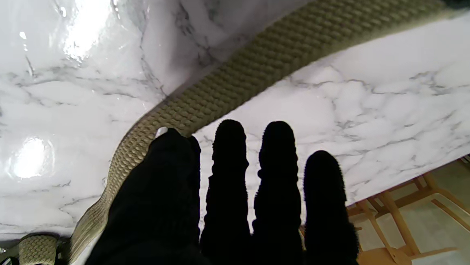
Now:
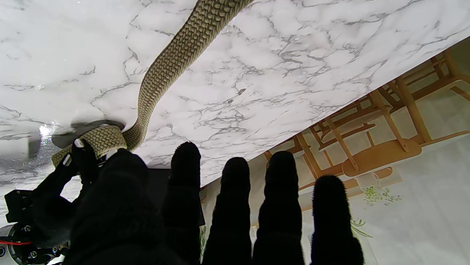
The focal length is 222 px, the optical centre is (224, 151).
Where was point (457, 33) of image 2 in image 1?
[432, 162]
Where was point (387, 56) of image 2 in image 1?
[370, 177]
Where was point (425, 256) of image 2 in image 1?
out of view
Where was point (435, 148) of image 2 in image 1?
[425, 263]
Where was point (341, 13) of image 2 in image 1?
[326, 149]
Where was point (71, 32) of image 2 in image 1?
[50, 155]
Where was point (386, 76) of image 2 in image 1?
[370, 191]
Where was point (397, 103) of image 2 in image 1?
[382, 209]
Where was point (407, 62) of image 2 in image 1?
[389, 182]
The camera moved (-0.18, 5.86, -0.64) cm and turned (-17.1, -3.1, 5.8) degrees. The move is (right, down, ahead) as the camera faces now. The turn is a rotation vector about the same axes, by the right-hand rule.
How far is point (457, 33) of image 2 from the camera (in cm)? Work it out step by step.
Same point in image 1: (432, 162)
Lens distortion: too large to triangulate
Estimated depth: about 32.0 cm
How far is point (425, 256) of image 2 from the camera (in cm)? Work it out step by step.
Same point in image 1: out of view, so can't triangulate
Estimated depth: about 47.7 cm
